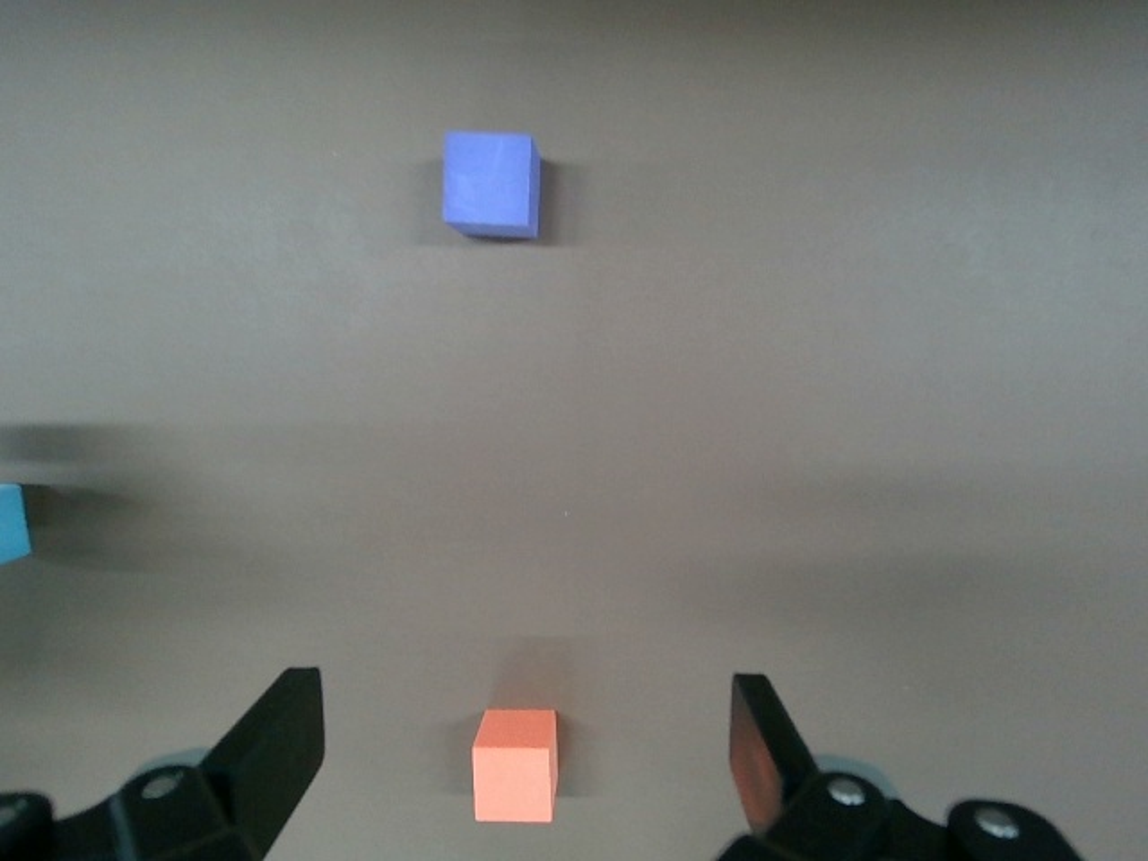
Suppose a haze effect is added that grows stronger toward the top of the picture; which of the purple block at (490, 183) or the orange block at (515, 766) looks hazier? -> the purple block
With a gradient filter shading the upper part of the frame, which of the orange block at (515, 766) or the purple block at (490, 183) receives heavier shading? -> the purple block
